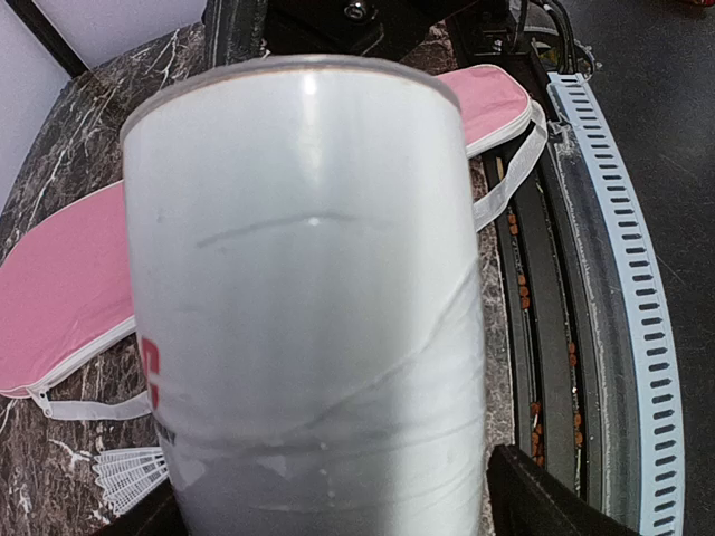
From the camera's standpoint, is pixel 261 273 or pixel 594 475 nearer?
pixel 261 273

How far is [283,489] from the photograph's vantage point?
5.4 centimetres

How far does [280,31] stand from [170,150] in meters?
0.086

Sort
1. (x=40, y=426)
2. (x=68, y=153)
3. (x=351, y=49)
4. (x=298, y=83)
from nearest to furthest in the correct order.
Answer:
1. (x=298, y=83)
2. (x=351, y=49)
3. (x=40, y=426)
4. (x=68, y=153)

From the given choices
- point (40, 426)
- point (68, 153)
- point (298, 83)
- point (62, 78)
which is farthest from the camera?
point (62, 78)

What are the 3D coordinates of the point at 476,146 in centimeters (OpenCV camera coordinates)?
(9.9, -9.4, 27.4)

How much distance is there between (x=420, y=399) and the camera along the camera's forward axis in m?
0.057

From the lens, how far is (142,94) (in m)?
0.449

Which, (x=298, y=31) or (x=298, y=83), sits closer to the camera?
(x=298, y=83)

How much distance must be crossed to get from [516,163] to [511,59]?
14.2 cm

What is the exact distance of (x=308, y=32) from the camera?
0.363 feet

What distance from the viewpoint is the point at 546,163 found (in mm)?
271

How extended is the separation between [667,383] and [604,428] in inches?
2.31

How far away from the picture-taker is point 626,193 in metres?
0.246

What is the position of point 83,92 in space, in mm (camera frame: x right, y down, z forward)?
(-473, -317, 521)

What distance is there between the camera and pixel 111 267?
1.056 feet

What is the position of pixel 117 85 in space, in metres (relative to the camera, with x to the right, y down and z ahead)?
(-0.366, -0.293, 0.486)

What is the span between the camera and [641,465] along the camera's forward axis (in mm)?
175

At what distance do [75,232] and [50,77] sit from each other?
0.520 m

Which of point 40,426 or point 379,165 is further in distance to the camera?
point 40,426

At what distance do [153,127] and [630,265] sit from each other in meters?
0.294

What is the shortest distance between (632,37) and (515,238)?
0.335 meters

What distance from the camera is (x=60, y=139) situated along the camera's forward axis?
47.4cm
